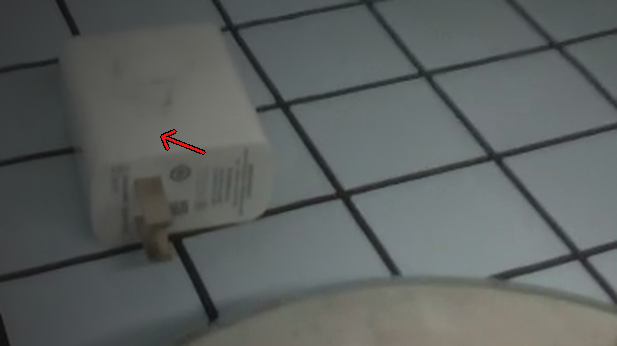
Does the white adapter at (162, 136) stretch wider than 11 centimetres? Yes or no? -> No
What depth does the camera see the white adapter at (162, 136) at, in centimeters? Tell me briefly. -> Measured from the camera, the white adapter at (162, 136) is 26.0 centimetres away.
